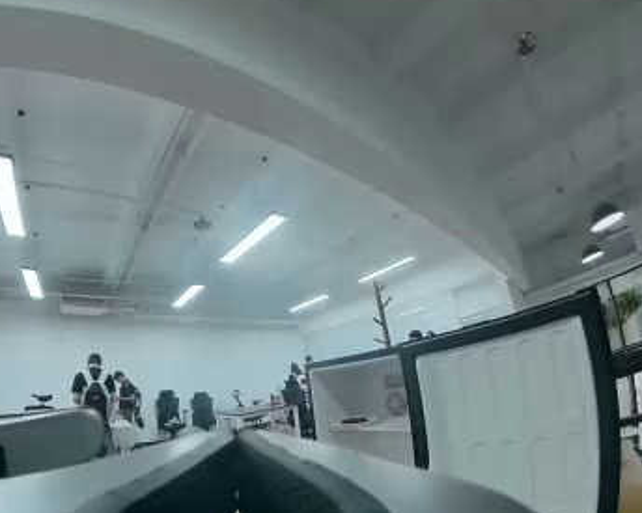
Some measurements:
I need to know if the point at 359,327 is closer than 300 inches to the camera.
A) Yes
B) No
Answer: A
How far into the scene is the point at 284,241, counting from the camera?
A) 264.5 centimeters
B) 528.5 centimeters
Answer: B
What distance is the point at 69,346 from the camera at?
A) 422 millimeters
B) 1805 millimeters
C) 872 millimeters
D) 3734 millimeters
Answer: D
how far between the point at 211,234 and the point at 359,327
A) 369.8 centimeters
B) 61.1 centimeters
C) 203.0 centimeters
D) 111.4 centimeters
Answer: A
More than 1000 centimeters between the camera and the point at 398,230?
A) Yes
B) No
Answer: B
